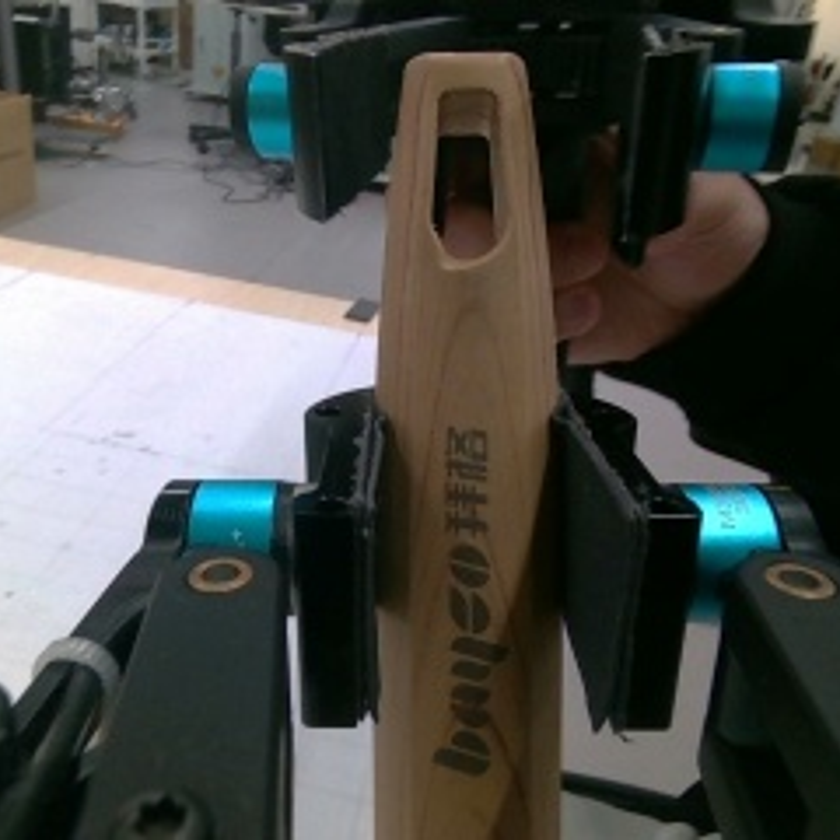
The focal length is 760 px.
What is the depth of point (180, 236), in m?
2.589
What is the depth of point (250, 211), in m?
2.961
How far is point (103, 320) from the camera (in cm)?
51.0
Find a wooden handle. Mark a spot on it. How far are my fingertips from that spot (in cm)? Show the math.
Where the fingertips would meet: at (453, 469), depth ~ 11.4 cm
Wooden handle: at (467, 379), depth ~ 7.9 cm
Ahead = object depth - fingertip depth = 7.9 - 11.4 = -3.5 cm
Right of the fingertips ~ -0.1 cm
Down from the fingertips ~ -1.2 cm
Total distance = sqrt(ahead**2 + right**2 + down**2) = sqrt((-3.5)**2 + (-0.1)**2 + (-1.2)**2) = 3.7 cm
